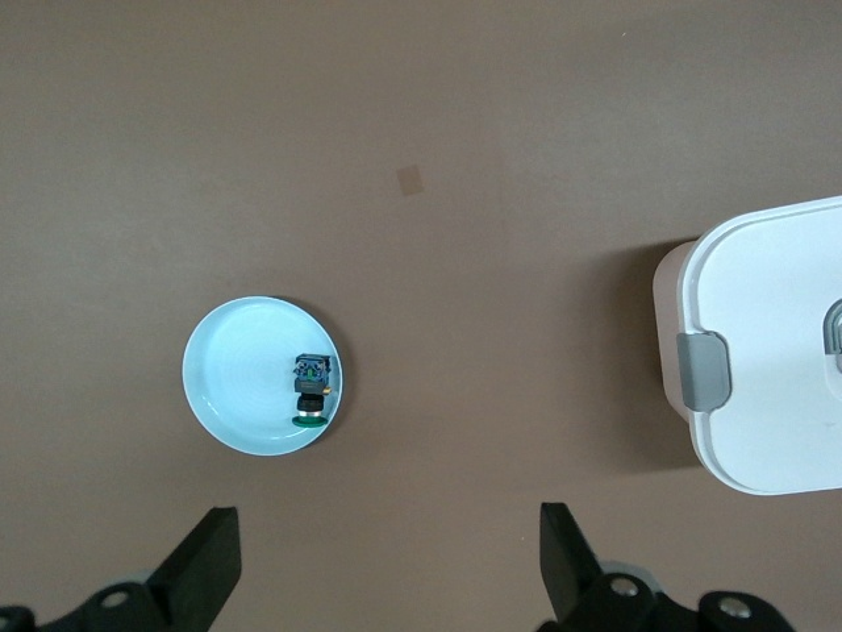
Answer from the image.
The light blue plate has a width of 186 millimeters.
From where the picture was taken, the light blue plate is about 593 millimeters away.
From the blue-and-black switch seen at (312, 390) to the light blue plate seen at (244, 374) it is 93 millimeters.
The blue-and-black switch lies at roughly 563 millimeters from the camera.
